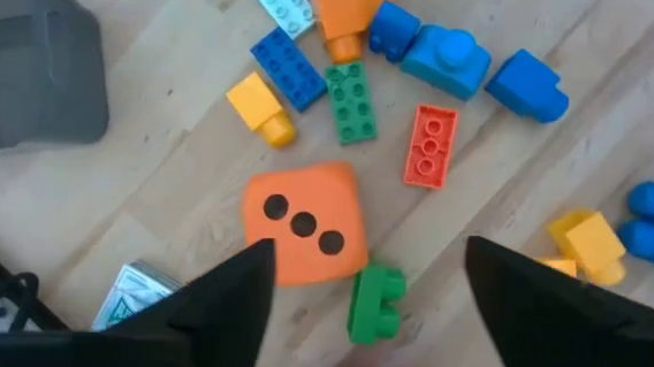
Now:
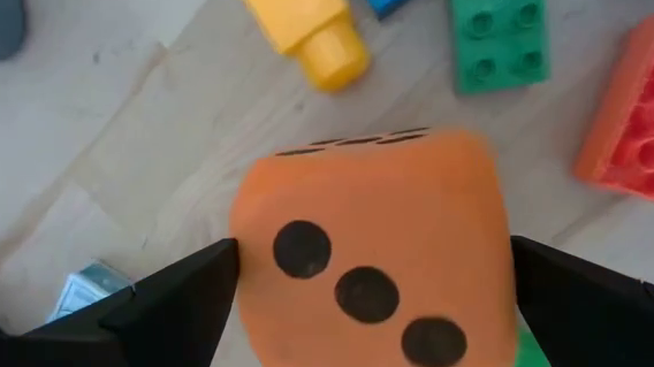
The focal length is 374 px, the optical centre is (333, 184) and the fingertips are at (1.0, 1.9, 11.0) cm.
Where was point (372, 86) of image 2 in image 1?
[299, 145]
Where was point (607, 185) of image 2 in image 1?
[410, 182]
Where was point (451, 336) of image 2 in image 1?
[338, 239]
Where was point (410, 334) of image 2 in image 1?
[322, 239]
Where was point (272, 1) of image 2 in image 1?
[247, 107]
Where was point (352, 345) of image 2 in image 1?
[297, 247]
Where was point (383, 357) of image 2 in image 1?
[311, 250]
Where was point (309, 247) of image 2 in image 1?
[278, 205]
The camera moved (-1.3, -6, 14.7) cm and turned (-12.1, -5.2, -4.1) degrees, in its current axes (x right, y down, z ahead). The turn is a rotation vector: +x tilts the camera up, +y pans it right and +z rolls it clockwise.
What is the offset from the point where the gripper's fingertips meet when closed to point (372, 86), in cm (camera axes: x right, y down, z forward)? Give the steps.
Match in image 1: (299, 145)
Lens distortion: small
Without the rotation = (299, 145) rotated by (12.1, 5.2, 4.1) degrees = (338, 61)
Shift in x = 338 - 372 = -34 px
Pixels from centre = 338 - 333 = 5 px
Depth = (focal length * move right - pixels from centre * move ahead) / shift = (374 * (-1.3) - 5 * 14.7) / (-34) = (-486.2 - 73.5) / (-34) = -559.7 / (-34) = 16.5 cm
Right of the camera = (x - centre x) * depth / focal length = (372 - 333) * 16.5 / 374 = 1.7 cm
Down from the camera = (y - centre y) * depth / focal length = (86 - 184) * 16.5 / 374 = -4.3 cm
From the fingertips = (right, down, depth) - fingertips = (1.7, -4.3, 16.5) - (1.0, 1.9, 11.0) = (0.7, -6.2, 5.5) cm
Would the fingertips close on that exact spot? no
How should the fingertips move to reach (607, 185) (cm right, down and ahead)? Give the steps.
Match in image 1: (410, 182)
Lens distortion: small
Without the rotation = (410, 182) rotated by (12.1, 5.2, 4.1) degrees = (451, 108)
Shift in x = 451 - 607 = -156 px
Pixels from centre = 451 - 333 = 118 px
Depth = (focal length * move right - pixels from centre * move ahead) / shift = (374 * (-1.3) - 118 * 14.7) / (-156) = (-486.2 - 1734.6) / (-156) = -2220.8 / (-156) = 14.2 cm
Right of the camera = (x - centre x) * depth / focal length = (607 - 333) * 14.2 / 374 = 10.4 cm
Down from the camera = (y - centre y) * depth / focal length = (185 - 184) * 14.2 / 374 = 0.0 cm
From the fingertips = (right, down, depth) - fingertips = (10.4, 0.0, 14.2) - (1.0, 1.9, 11.0) = (9.4, -1.9, 3.2) cm
Would the fingertips close on that exact spot? no
